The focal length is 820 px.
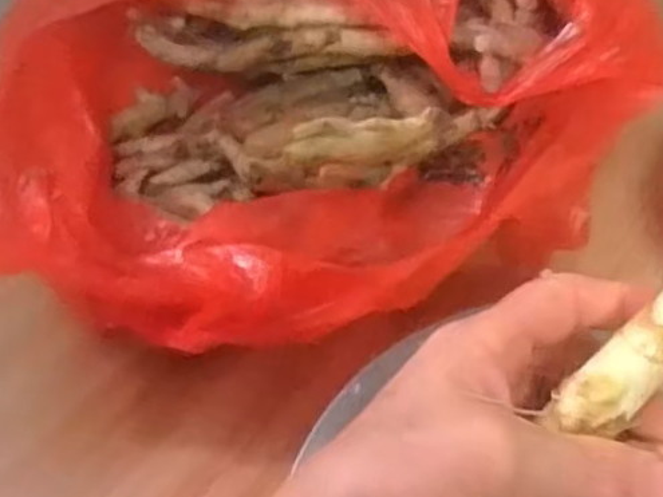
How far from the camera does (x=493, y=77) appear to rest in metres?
0.500

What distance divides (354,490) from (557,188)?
266mm

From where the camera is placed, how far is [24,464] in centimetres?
44.9

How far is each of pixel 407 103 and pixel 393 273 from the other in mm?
176

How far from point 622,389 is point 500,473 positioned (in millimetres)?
54

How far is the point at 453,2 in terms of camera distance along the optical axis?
45.7cm

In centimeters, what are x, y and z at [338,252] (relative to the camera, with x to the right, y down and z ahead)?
(0.3, 0.2, 40.7)

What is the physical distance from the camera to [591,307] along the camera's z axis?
0.960 ft

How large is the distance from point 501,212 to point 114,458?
24.4cm

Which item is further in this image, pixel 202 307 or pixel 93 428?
pixel 93 428

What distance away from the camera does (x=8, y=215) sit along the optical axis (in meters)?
0.404

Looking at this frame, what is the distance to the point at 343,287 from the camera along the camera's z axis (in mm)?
395

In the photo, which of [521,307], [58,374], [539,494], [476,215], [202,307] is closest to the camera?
[539,494]

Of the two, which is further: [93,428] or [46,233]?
[93,428]

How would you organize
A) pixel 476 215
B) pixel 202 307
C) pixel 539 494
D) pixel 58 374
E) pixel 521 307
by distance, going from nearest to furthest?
pixel 539 494, pixel 521 307, pixel 202 307, pixel 476 215, pixel 58 374

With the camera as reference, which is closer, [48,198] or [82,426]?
[48,198]

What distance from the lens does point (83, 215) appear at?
423mm

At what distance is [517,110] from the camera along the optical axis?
47.3cm

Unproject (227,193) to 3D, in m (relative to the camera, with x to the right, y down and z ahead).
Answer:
(-0.061, -0.032, 0.476)

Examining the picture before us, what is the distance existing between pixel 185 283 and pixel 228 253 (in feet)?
0.080

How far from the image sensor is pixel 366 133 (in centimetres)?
43.0

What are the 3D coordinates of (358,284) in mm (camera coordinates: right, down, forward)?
(13, 17, 399)

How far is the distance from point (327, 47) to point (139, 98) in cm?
14.4
